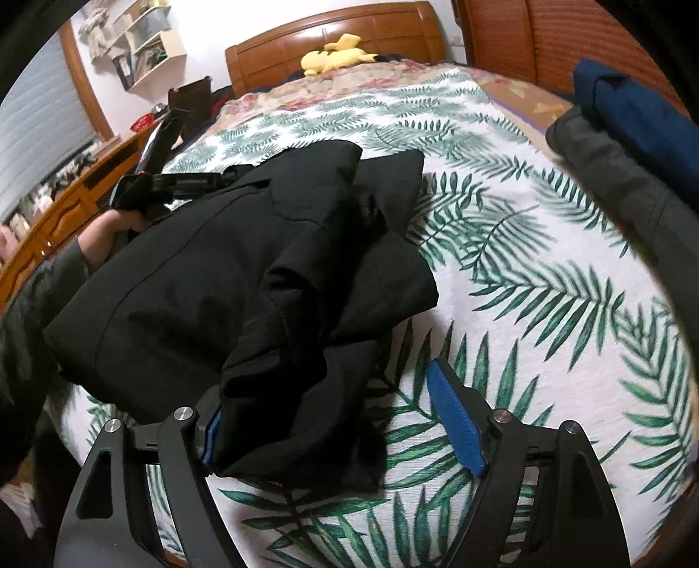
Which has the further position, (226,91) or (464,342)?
(226,91)

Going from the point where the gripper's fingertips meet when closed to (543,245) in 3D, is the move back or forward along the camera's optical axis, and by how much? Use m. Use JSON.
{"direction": "forward", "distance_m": 0.021}

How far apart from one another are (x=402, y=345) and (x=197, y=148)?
3.144 ft

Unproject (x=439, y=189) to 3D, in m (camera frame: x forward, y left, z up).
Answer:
(0.234, -0.094, 0.096)

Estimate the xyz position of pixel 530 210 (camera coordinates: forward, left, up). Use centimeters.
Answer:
(18.0, -16.1, 6.7)

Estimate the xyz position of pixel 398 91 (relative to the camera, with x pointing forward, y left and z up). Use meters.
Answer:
(0.613, -0.165, 0.578)

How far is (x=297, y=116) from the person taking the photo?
2.148 feet

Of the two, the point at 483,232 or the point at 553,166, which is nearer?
the point at 483,232

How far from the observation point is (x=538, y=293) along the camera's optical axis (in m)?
0.13

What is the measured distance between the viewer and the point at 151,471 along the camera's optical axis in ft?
0.34

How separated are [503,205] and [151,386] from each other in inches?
10.78

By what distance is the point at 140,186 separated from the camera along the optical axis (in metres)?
0.20

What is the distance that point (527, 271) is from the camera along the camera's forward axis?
14.1 centimetres

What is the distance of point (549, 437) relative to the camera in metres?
0.06

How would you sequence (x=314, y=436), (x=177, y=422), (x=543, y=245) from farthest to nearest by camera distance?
1. (x=543, y=245)
2. (x=314, y=436)
3. (x=177, y=422)

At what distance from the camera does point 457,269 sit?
15.7 centimetres

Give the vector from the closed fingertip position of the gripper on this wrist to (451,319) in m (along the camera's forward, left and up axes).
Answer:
(0.005, -0.058, 0.021)

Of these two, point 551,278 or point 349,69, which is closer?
point 551,278

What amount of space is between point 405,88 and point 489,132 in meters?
0.49

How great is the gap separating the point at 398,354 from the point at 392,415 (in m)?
0.03

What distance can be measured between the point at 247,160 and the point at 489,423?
0.56 metres

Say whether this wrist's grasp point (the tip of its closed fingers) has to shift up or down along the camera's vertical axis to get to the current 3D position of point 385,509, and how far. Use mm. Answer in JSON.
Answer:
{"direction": "down", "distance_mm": 49}

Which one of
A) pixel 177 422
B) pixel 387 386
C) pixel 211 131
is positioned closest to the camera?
pixel 177 422

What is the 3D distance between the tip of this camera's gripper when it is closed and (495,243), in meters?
0.13

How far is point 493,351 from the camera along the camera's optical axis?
116mm

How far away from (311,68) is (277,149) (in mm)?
1264

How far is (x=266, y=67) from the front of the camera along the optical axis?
51.53 inches
